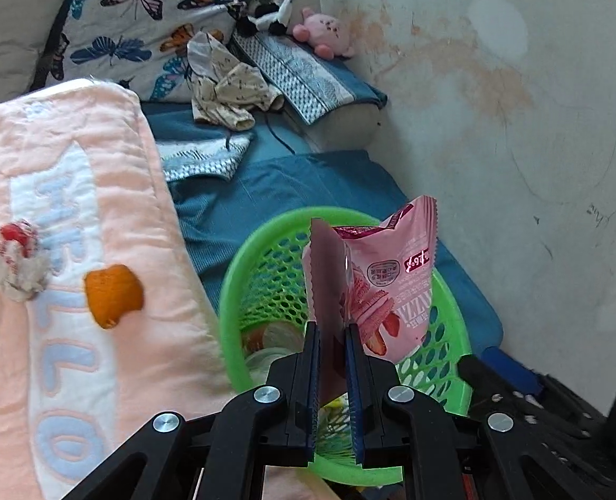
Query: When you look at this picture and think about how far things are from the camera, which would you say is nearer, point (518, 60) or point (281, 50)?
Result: That would be point (518, 60).
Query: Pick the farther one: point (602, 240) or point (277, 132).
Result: It's point (277, 132).
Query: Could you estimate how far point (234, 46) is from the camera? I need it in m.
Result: Approximately 0.98 metres.
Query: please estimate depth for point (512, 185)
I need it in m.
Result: The depth is 0.71 metres.
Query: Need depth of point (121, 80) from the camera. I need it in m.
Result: Its depth is about 0.73 metres.
